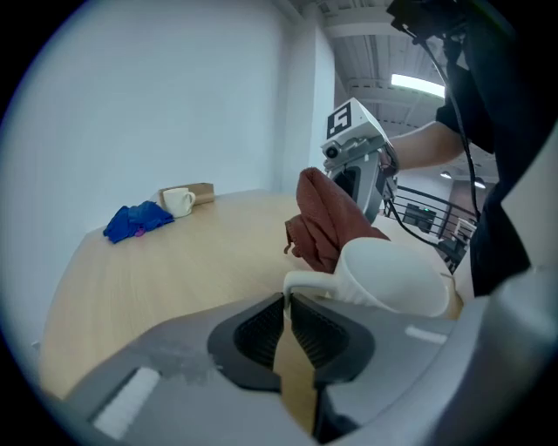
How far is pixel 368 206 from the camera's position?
118mm

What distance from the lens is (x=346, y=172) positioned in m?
0.163

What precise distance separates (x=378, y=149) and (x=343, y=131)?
0.055 m

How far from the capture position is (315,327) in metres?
0.070

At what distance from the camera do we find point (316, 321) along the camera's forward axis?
0.227ft

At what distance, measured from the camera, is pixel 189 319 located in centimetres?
5.6

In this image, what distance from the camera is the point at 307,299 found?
89mm

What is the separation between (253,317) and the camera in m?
0.065

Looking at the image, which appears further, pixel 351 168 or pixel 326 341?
pixel 351 168

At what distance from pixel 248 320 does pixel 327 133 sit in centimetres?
24.3

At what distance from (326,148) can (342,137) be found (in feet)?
0.094

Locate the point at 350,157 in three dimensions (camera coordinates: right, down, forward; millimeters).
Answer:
(93, -89, 150)

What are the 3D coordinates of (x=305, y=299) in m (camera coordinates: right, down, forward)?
(0.019, 0.056, 0.089)

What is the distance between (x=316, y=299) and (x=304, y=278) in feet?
0.060

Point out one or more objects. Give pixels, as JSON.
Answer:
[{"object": "mug", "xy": [395, 277]}]

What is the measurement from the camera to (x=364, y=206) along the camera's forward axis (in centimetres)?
11.9
